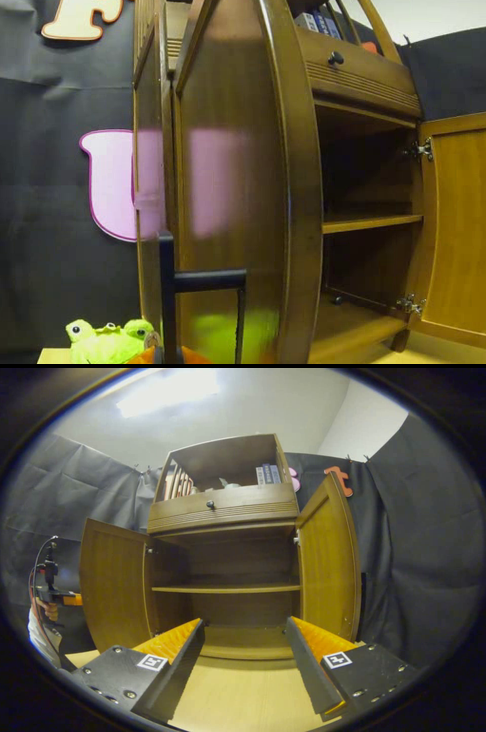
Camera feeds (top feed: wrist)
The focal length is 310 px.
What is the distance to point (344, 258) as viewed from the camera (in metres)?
0.832

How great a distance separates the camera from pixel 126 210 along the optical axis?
28.03 inches

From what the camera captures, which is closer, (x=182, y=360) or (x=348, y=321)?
(x=182, y=360)

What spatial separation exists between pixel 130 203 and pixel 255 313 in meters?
0.641

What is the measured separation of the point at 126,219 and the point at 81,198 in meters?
0.128

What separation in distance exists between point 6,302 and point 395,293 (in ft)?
3.026

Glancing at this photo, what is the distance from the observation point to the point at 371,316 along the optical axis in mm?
656

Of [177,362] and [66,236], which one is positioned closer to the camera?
[177,362]

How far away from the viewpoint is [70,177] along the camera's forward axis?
0.640 m

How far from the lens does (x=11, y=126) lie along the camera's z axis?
1.759 ft

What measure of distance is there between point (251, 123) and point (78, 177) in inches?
24.78

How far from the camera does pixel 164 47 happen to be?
357mm

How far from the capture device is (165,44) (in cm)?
35.8

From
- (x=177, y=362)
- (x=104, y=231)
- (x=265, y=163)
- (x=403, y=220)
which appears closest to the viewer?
(x=177, y=362)

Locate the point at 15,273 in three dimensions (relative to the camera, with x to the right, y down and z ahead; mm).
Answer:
(-512, 234, 523)

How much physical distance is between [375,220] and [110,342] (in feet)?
1.654

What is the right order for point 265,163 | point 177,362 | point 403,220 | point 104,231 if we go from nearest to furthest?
point 177,362 → point 265,163 → point 403,220 → point 104,231

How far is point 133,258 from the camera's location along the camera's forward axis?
28.22 inches

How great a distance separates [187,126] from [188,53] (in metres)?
0.090

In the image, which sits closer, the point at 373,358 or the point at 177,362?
the point at 177,362

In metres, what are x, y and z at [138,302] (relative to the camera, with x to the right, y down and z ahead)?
(-0.268, 0.368, 0.717)

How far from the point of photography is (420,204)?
59.2 cm

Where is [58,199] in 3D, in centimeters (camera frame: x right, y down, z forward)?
(-43.0, 4.2, 61.8)
